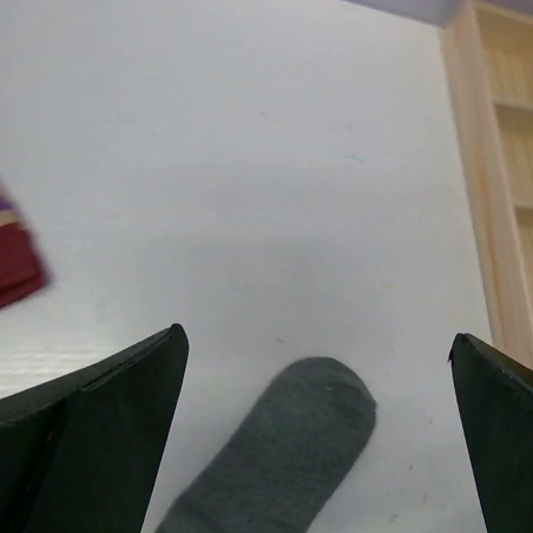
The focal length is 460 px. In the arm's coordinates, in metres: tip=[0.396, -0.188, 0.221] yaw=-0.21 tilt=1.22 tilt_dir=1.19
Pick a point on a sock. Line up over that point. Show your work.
Sock: pixel (248, 510)
Going straight down, the gripper lands at: (209, 387)
Gap right in the image ≈ 0.033 m
Gap up in the image ≈ -0.081 m
Image right, in the arm's axes = (cos(yaw), sin(yaw)) = (cos(-0.21), sin(-0.21)) = (0.978, -0.208)
Image up, in the arm's axes = (-sin(yaw), cos(yaw)) = (0.208, 0.978)
Move = gap right * image right + gap up * image up = 0.033 * (0.978, -0.208) + (-0.081) * (0.208, 0.978) = (0.015, -0.086) m
New position = tip + move = (0.396, -0.188) + (0.015, -0.086) = (0.411, -0.274) m
Distance to move = sqrt(0.015^2 + (-0.086)^2) = 0.087 m
Lined up before moving (within 0.02 m)? 0.087 >= 0.02, so no
